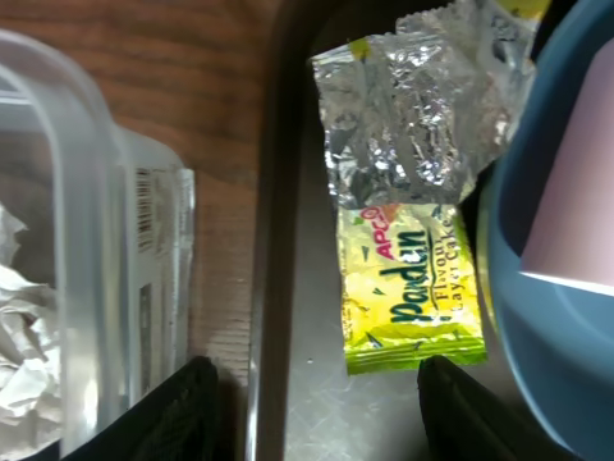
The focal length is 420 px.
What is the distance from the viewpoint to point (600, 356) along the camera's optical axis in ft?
0.56

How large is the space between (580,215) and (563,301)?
6.3 centimetres

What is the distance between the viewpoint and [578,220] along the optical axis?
120mm

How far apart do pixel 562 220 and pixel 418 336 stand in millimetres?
70

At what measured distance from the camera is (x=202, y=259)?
172 millimetres

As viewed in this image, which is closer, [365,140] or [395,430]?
[365,140]

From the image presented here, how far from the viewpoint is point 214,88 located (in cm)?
16.5

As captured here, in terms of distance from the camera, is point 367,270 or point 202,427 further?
point 367,270

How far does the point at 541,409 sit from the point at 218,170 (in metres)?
0.14

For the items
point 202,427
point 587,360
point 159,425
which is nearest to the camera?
point 159,425

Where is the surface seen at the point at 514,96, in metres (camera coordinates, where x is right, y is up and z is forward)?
(0.056, 0.036, 0.111)

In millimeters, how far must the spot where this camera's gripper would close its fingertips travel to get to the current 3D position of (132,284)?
49

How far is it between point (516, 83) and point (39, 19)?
17.5 cm

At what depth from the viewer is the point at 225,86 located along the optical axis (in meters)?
0.17

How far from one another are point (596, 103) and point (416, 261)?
79 millimetres

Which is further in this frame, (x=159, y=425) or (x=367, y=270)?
(x=367, y=270)

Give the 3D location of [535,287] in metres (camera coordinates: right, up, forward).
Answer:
(0.090, -0.023, 0.162)

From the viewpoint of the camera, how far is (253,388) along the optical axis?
0.574 ft

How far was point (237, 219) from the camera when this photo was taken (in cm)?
17.0

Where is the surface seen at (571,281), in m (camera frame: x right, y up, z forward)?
(0.076, -0.015, 0.118)

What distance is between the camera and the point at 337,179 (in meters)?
0.15

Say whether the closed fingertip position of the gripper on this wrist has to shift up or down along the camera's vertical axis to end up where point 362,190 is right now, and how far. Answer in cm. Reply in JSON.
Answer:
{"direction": "up", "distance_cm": 4.9}

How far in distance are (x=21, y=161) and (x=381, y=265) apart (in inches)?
5.79

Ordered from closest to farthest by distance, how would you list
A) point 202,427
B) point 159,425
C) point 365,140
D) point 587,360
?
1. point 159,425
2. point 202,427
3. point 365,140
4. point 587,360

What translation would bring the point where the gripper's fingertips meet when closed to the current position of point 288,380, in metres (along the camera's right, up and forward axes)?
(-0.009, -0.030, 0.081)

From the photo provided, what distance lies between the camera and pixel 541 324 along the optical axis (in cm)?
16.2

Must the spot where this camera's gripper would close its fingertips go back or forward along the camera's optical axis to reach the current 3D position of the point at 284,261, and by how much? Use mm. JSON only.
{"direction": "forward", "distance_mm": 76}
